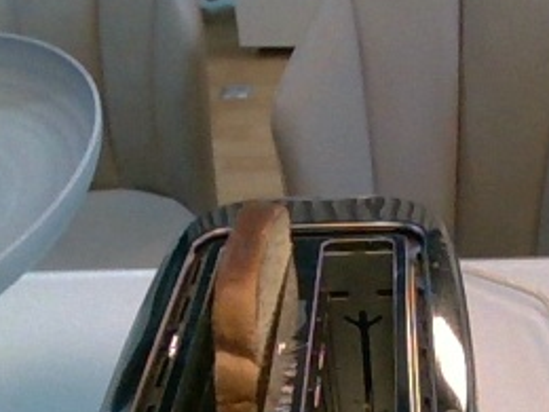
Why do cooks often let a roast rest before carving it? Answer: Resting helps the meat hold on to its juices when it's cut.
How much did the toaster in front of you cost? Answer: Can't tell from the photo.
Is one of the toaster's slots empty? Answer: Yes, one is.
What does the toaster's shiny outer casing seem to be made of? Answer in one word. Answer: Metal
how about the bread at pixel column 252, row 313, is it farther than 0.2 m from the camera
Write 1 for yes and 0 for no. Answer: 1
